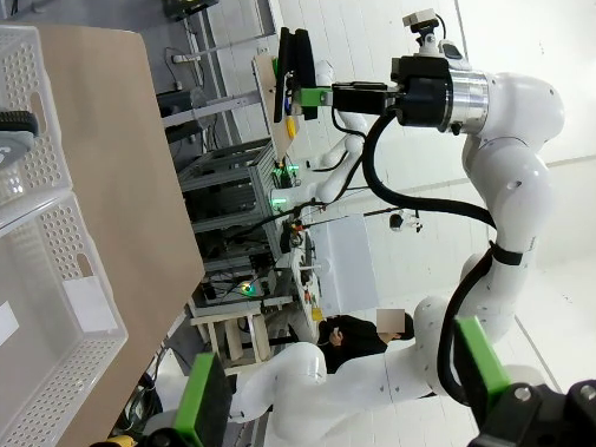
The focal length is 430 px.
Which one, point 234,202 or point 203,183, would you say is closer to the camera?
point 203,183

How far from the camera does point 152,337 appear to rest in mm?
738

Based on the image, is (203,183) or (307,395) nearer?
(307,395)

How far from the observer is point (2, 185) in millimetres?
437

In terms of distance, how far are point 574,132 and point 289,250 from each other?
2962mm

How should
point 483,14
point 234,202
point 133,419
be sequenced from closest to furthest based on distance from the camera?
point 133,419 → point 234,202 → point 483,14

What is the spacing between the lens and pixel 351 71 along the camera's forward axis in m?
3.555

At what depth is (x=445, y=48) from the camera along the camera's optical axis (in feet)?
1.640

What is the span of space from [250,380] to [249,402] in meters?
0.051

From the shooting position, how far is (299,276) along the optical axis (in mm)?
2595

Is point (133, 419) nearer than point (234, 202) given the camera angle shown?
Yes

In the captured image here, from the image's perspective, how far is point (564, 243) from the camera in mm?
3927

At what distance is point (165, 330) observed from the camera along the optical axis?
791 millimetres

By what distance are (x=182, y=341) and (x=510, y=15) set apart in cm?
367.3

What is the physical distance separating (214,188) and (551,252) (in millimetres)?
3522

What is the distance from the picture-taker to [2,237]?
16.84 inches

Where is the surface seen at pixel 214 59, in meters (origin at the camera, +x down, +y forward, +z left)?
(-1.438, 3.552, 0.753)

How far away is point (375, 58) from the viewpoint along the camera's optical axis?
347.4 cm

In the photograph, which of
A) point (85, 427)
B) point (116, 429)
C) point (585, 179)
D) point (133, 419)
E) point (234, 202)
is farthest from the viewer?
point (585, 179)

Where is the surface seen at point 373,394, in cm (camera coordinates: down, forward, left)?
(35.1, 82.2, -15.1)

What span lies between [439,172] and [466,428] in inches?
90.61

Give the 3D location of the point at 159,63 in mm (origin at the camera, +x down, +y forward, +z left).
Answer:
(-1169, 2895, 1027)

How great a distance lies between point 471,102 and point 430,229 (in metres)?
3.757
